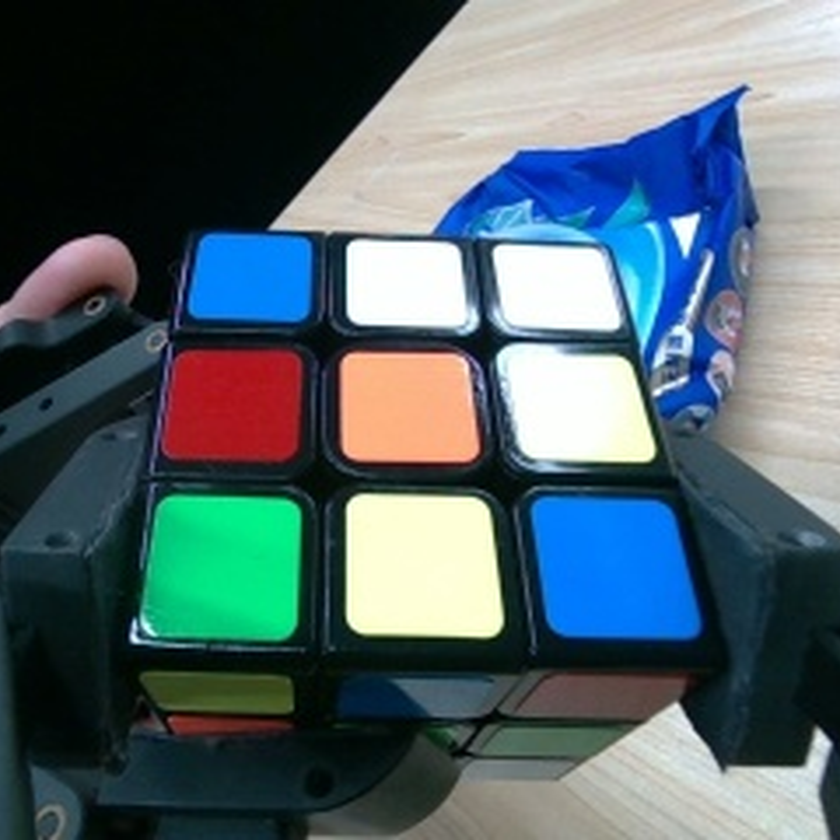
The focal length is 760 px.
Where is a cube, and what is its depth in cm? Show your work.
Pixel: (400, 411)
Opposite edges: (144, 493), (686, 515)
Apparent span = √((686 − 144)² + (515 − 493)²) = 542 px
Actual span ≈ 5.7 cm
Distance from the camera = focal length × actual span ÷ apparent span = 760 × 5.7 ÷ 542 = 8.0 cm
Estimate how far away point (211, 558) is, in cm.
7.4
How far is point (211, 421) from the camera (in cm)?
8.1
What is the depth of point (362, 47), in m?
1.189
